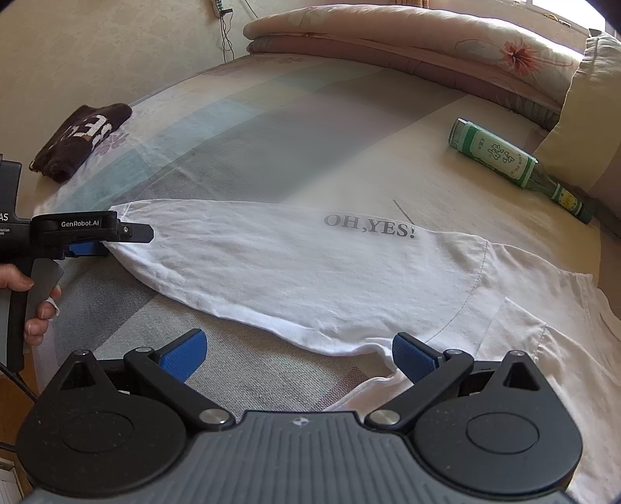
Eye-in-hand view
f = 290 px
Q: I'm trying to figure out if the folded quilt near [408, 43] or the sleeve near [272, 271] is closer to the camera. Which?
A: sleeve
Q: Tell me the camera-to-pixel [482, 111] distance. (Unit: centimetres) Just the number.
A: 43.9
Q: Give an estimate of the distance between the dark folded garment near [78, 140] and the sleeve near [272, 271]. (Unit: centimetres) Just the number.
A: 64.9
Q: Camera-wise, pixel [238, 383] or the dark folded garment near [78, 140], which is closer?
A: pixel [238, 383]
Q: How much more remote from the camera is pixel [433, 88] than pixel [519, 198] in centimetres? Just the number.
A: 23.3
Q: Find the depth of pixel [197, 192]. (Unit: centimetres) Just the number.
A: 34.6
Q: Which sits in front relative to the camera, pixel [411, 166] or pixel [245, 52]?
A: pixel [411, 166]
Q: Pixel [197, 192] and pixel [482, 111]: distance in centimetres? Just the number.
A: 55.6
